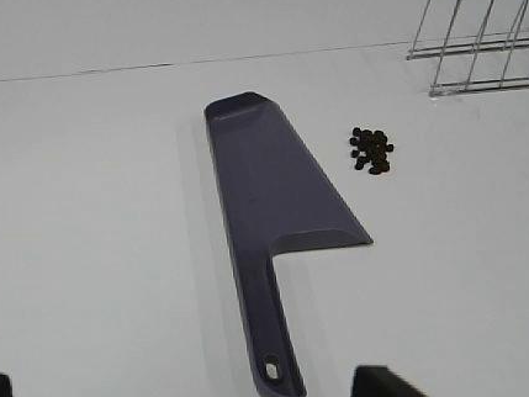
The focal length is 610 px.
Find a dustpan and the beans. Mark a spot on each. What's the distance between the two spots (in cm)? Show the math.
Dustpan: pixel (273, 194), depth ≈ 52.3 cm
Beans: pixel (374, 151), depth ≈ 55.5 cm
Difference in the image plane ≈ 10.5 cm
Depth difference = 55.5 − 52.3 = 3.2 cm
Total distance = √(difference in the image plane² + depth difference²) = √(10.5² + 3.2²) = 11.0 cm
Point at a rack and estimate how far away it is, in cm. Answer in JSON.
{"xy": [501, 47], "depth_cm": 65.7}
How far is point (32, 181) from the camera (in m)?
0.552
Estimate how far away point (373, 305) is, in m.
0.440
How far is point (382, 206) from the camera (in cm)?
50.8
